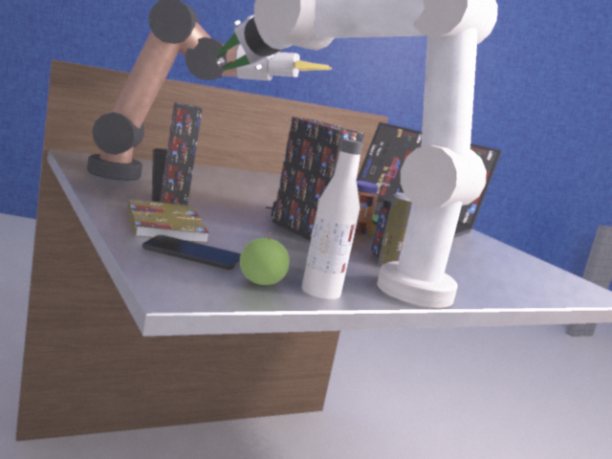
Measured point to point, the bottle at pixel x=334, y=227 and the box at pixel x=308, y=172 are three hundred forty-five millimetres apart.
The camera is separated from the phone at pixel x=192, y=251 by one thousand twelve millimetres.
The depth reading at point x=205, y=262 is nine hundred ninety millimetres.
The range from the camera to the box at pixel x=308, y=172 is one thousand two hundred forty-six millimetres.
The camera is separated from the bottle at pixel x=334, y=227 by nine hundred twenty millimetres.
